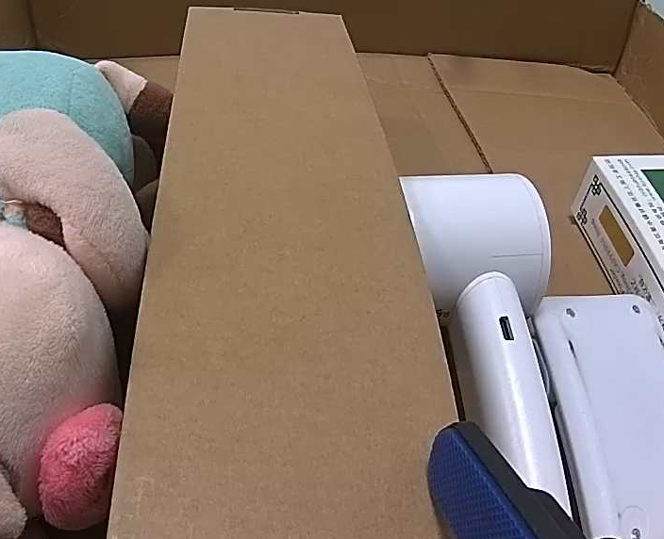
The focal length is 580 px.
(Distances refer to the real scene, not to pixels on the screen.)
How far is it from the spot at <41, 235> over to the spot at <439, 97>? Roughly is fine.
Answer:
Approximately 29cm
From the camera, how far is the spot at <355, 404>? Roughly is fine.
Answer:
Approximately 13cm
Of the spot at <361, 160> and the spot at <439, 97>, which lies nearer to the camera?
Answer:
The spot at <361, 160>
quick check: the spot at <41, 235> or the spot at <422, 195> closer to cam?
Answer:
The spot at <41, 235>
Looking at this photo, what's the depth of the spot at <271, 341>? Roughly is fine.
Answer:
Approximately 14cm
